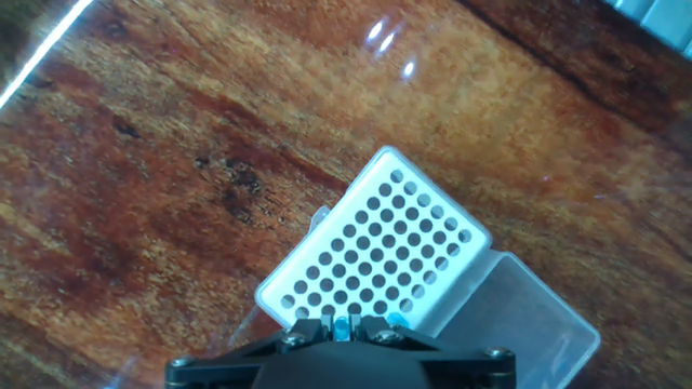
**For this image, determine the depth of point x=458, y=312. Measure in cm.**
33.3 cm

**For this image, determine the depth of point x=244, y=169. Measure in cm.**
33.7 cm

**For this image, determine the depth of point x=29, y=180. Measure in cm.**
33.0 cm

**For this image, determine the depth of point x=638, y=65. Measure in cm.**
35.4 cm

